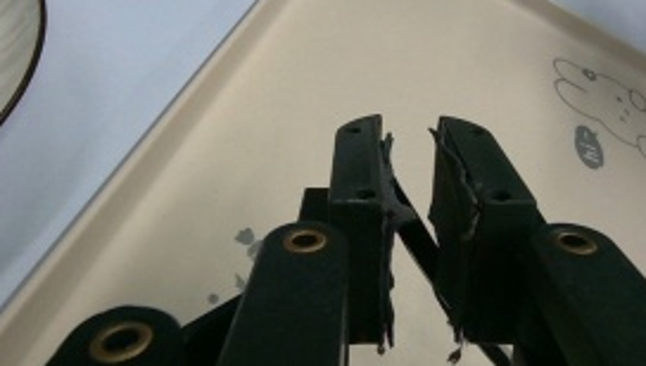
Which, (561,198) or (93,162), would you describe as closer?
(93,162)

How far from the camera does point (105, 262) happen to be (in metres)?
0.15

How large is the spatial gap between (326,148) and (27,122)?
4.00 inches

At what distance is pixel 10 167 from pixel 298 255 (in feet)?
0.42

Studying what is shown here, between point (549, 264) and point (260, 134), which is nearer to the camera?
point (549, 264)

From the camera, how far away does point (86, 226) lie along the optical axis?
0.476ft

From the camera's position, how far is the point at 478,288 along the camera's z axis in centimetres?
8.0

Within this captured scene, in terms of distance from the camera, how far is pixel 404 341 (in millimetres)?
169

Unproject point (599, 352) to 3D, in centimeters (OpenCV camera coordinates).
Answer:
(2.9, 1.8, 5.2)

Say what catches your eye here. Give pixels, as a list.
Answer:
- thin handle (416, 250)

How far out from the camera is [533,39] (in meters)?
0.31

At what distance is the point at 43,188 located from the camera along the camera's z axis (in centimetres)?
16.1

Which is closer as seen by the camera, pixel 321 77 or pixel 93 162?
pixel 93 162

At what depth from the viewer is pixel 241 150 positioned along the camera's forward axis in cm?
18.9

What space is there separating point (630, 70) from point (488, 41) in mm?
120

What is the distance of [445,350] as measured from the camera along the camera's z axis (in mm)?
172

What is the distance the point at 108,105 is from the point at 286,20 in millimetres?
93

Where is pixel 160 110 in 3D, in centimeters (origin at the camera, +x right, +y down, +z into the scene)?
(-5.9, -2.7, 19.1)
